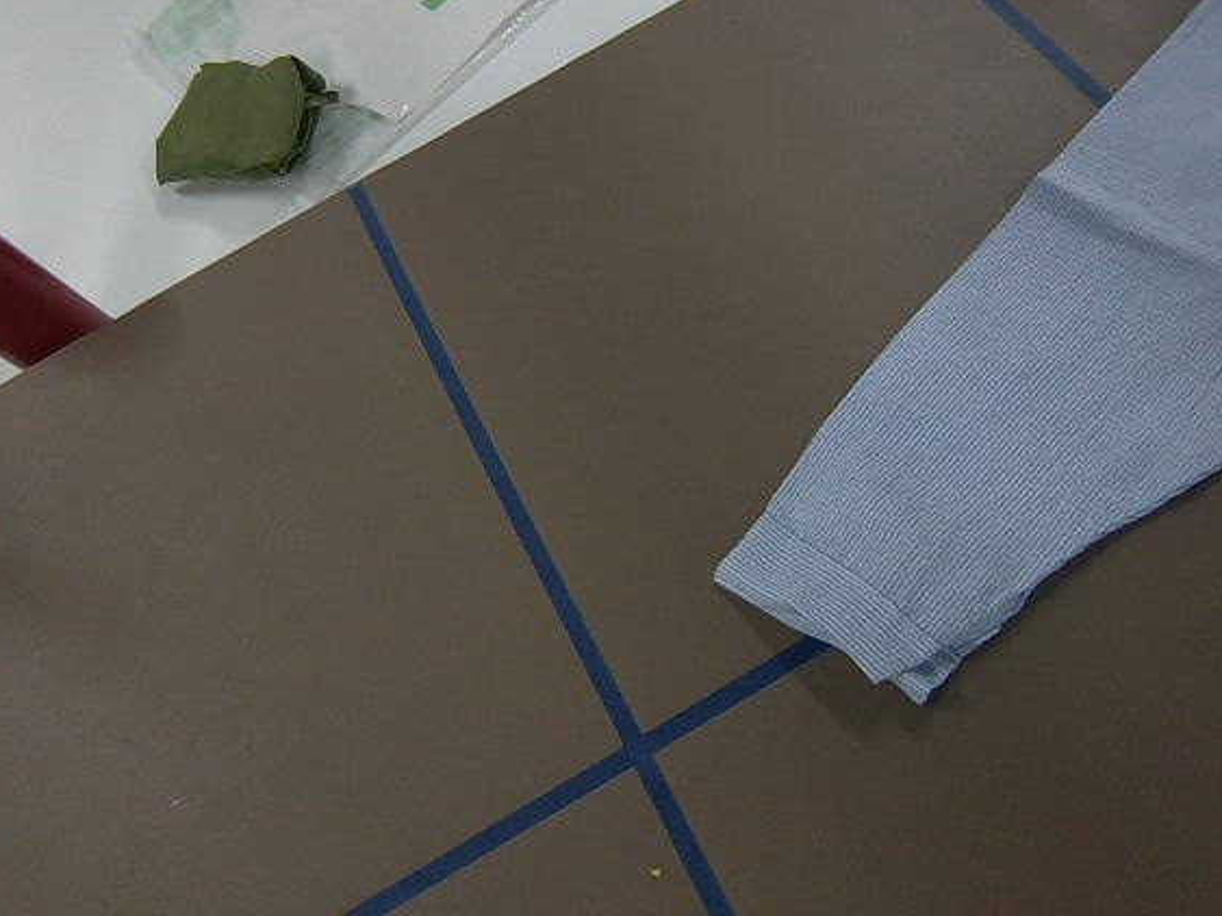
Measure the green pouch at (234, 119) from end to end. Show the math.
True span ≈ 12.7 cm
Edges: (168, 124), (318, 114)
Span in the image = √((318 - 168)² + (124 - 114)²) = 150 px
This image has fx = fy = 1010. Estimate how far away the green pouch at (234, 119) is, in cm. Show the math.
Depth = focal length · true span / span in the image = 1010 · 12.7 / 150 = 85.5 cm
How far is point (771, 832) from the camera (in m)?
0.45
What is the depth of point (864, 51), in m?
0.62
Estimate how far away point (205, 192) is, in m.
0.82
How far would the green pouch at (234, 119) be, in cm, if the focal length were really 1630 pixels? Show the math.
Depth = focal length · true span / span in the image = 1630 · 12.7 / 150 = 138.0 cm
